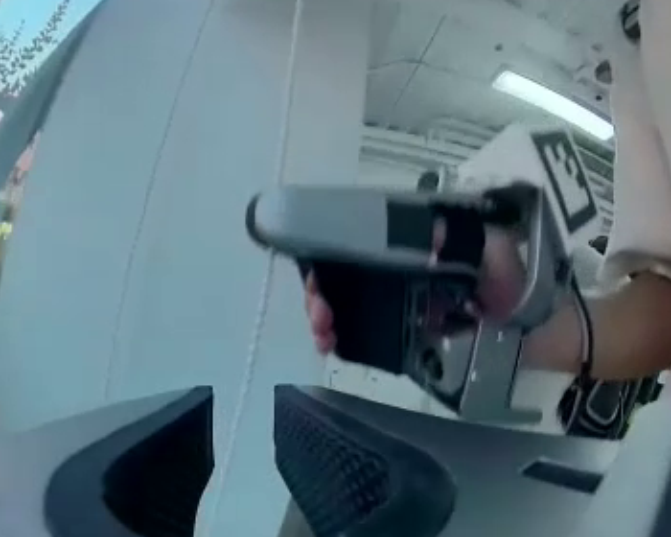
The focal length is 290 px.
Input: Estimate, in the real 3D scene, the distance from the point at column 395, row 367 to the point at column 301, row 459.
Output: approx. 10.1 centimetres
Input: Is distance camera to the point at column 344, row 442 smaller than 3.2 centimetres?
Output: no
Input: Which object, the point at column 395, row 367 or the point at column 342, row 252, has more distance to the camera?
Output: the point at column 395, row 367
